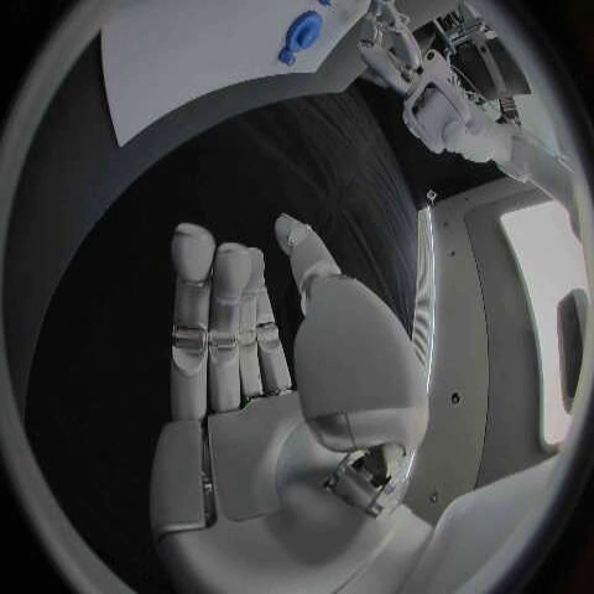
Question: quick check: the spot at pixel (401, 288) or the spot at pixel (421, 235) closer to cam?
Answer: the spot at pixel (401, 288)

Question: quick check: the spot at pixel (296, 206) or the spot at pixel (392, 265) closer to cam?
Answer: the spot at pixel (296, 206)

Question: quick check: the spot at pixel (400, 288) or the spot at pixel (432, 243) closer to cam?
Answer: the spot at pixel (400, 288)

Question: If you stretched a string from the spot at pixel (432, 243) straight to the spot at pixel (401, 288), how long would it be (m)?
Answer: I'd say 1.08 meters.

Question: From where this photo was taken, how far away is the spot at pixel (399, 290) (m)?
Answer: Roughly 1.46 meters.

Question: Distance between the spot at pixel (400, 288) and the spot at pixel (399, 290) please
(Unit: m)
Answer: Best guess: 0.04 meters.

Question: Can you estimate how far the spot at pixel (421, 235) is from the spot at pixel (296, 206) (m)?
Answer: They're about 2.42 meters apart.

